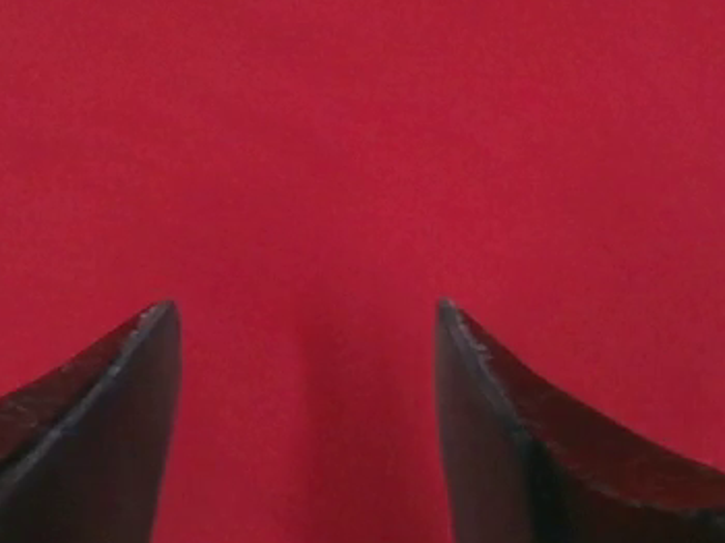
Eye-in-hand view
<question>Give the depth of the spot at pixel <278, 179> relative to the camera. [meters]</question>
<answer>The spot at pixel <278, 179> sits about 0.21 m away.</answer>
<question>Estimate how far from the lens the spot at pixel <570, 19> is. [meters]</question>
<answer>0.20 m, roughly.</answer>
<question>What's the z-distance of the spot at pixel <255, 46> from the camera? [meters]</question>
<answer>0.20 m or so.</answer>
<question>How far does the camera sit from the spot at pixel <191, 166>? [meters]</question>
<answer>0.21 m from the camera.</answer>
<question>Where along the depth axis is the spot at pixel <179, 187>, counting from the camera? [meters]</question>
<answer>Around 0.21 m.</answer>
<question>Along the viewing direction, how far away is the spot at pixel <458, 199>? [meters]</question>
<answer>That's 0.21 m.</answer>
<question>Give the 3D distance separating the spot at pixel <201, 30> and the spot at pixel <278, 179>. [meters]</question>
<answer>That's roughly 0.04 m.</answer>
